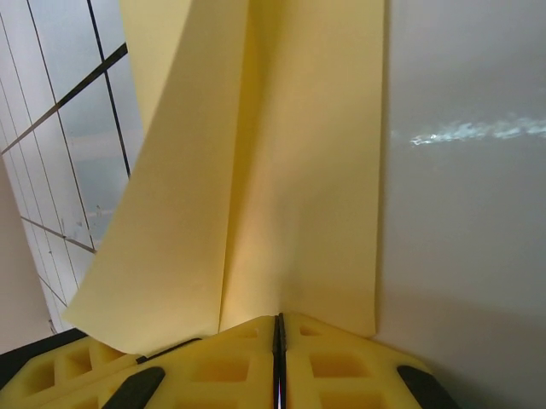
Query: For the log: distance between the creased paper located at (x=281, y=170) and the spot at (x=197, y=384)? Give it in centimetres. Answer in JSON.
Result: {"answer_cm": 5}
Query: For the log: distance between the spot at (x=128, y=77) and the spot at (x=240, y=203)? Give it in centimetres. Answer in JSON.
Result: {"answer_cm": 8}
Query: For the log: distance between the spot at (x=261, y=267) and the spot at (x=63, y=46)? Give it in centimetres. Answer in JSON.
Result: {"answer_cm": 17}
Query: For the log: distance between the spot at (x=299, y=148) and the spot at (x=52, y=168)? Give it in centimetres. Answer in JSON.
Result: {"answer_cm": 27}
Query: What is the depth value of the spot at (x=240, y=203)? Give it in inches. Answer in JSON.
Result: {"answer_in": 4}
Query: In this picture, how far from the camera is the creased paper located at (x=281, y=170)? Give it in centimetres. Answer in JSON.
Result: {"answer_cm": 8}
